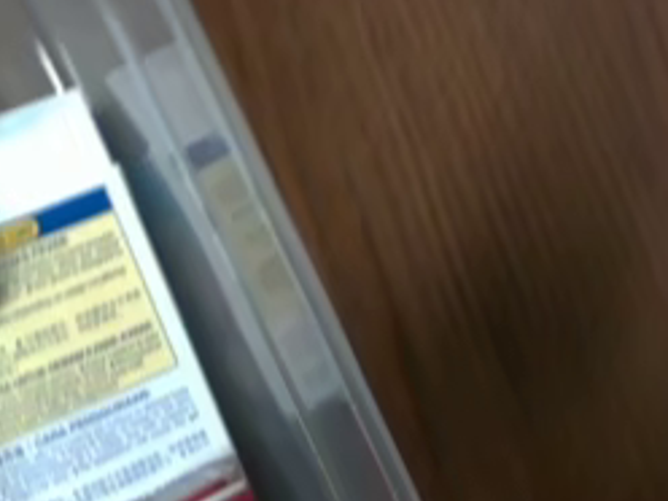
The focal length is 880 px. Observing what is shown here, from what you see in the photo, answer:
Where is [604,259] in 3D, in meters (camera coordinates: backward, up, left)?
(-0.331, -0.004, -0.094)

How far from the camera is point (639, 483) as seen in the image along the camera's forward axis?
32.8cm

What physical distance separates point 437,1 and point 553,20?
0.05m

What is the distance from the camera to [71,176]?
0.23 meters

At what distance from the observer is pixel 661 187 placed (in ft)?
1.13

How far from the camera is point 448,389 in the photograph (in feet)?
0.99

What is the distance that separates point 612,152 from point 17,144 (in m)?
0.21

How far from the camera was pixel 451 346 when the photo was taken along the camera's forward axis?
0.996 ft

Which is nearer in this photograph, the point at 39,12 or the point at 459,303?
the point at 39,12

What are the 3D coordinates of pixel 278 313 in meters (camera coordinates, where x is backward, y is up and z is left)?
(-0.268, -0.019, 0.018)

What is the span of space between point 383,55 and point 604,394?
0.14 metres

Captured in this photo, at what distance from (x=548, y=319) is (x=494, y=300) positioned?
2.2 centimetres

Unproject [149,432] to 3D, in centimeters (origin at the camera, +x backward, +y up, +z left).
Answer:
(-22.4, -4.8, 4.9)

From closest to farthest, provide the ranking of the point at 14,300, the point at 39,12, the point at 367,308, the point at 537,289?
the point at 14,300
the point at 39,12
the point at 367,308
the point at 537,289

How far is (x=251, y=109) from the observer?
0.924 feet

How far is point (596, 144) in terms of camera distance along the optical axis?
334mm

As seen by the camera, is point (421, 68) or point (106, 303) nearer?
point (106, 303)

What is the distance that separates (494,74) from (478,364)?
0.331 feet

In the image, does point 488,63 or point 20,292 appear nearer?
point 20,292

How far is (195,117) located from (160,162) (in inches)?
0.96

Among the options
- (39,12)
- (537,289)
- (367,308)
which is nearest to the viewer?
(39,12)

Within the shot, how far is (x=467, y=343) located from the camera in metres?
0.31

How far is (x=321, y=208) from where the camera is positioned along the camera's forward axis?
29.0cm
